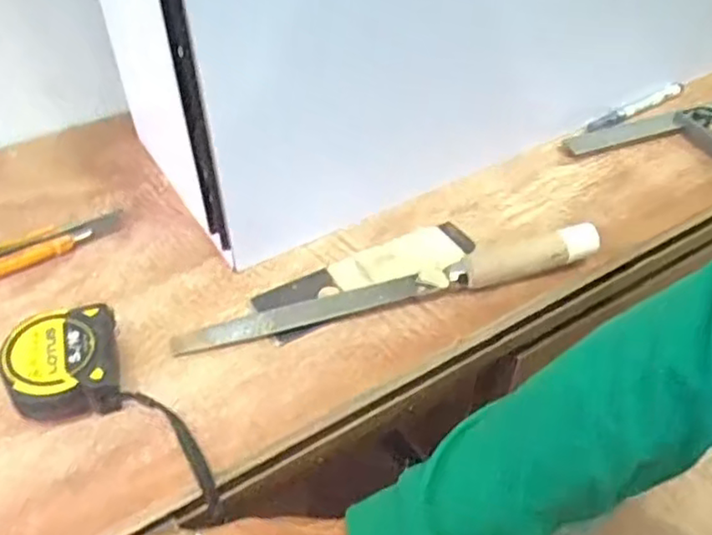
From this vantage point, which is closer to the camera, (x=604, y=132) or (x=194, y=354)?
(x=194, y=354)

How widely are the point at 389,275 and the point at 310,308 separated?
0.067 meters

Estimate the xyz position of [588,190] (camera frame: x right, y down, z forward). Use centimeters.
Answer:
(20.8, -6.9, 57.5)

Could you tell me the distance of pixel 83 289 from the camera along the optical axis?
0.486 m

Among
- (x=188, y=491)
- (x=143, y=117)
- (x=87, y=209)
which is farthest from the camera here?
(x=143, y=117)

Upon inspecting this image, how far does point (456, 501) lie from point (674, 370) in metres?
0.132

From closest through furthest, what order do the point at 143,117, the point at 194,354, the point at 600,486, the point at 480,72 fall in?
the point at 600,486
the point at 194,354
the point at 143,117
the point at 480,72

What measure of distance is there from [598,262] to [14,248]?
1.498 ft

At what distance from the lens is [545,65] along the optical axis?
2.573 ft

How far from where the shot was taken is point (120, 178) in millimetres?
595

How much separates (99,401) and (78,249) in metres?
0.164

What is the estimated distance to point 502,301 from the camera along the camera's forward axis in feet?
1.595

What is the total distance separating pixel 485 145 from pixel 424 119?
4.15 inches

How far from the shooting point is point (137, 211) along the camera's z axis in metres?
0.552

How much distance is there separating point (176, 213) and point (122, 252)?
0.060 m

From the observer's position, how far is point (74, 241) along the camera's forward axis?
510mm

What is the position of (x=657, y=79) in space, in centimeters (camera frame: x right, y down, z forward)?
(40.6, -25.3, 86.9)

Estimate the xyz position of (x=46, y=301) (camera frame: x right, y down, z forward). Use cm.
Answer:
(-22.9, 2.5, 47.6)

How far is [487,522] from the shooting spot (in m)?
0.353

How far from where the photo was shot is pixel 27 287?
482 millimetres

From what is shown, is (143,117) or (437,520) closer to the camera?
(437,520)

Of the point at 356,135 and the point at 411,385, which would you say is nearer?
the point at 411,385

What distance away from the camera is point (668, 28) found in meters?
0.768
